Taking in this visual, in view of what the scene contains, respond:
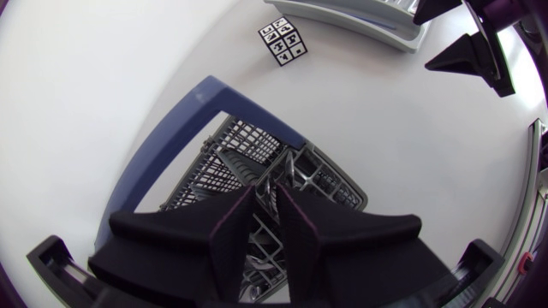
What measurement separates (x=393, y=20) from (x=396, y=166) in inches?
10.60

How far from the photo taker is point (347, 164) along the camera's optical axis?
0.772 feet

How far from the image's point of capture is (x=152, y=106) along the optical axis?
0.57 metres

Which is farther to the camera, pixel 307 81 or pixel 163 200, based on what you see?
pixel 163 200

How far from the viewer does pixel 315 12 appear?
31.0 centimetres

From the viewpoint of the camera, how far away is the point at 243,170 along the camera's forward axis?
7.37 inches

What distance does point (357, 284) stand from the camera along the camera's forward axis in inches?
1.19

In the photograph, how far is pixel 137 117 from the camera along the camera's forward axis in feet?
1.80

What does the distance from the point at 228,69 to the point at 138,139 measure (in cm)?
39.4

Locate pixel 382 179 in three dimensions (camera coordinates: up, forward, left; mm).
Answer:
(-49, 207, -145)

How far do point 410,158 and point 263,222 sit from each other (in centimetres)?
19.8

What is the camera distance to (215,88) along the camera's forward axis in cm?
7.6

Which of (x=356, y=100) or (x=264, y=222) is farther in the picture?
(x=356, y=100)

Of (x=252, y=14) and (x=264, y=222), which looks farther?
(x=252, y=14)

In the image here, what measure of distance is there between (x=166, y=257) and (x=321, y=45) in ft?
1.23

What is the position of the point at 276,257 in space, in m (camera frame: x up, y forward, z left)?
(-0.087, 0.124, -0.008)

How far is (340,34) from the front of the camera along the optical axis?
1.022ft

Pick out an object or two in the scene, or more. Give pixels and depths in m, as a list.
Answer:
- blue handle (172, 145): 0.074 m
